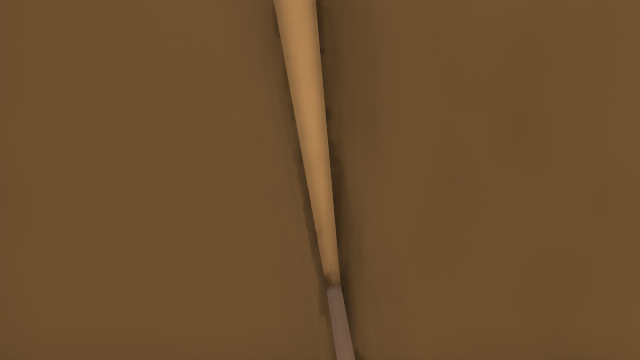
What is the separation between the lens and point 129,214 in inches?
1.34

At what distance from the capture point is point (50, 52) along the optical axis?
2.6 centimetres

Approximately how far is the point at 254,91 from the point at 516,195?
133 millimetres

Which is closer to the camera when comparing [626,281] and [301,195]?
[626,281]

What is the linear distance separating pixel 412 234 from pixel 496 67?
0.486 ft

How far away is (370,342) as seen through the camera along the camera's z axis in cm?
61.6

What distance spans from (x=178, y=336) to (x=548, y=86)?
113mm

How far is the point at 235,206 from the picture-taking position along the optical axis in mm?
79

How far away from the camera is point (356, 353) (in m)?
1.22

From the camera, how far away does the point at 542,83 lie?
80 millimetres

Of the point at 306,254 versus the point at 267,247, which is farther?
the point at 306,254

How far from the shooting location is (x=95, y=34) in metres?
0.03

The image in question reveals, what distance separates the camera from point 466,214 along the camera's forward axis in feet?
0.43

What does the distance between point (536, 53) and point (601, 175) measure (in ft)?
0.14

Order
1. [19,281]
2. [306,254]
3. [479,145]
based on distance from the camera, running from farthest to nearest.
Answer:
[306,254]
[479,145]
[19,281]

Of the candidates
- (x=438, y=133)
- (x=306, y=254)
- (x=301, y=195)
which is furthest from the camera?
(x=301, y=195)

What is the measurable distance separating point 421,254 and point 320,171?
2.697 ft

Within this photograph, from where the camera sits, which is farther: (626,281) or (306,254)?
(306,254)

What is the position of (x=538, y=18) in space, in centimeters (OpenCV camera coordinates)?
(6.6, -4.9, 7.8)

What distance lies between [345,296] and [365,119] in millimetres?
1280

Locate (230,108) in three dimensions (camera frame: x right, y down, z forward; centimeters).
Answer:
(-3.1, -2.5, 9.0)

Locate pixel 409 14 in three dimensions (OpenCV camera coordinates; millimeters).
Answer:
(56, -103, 160)

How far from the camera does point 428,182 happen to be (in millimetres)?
170
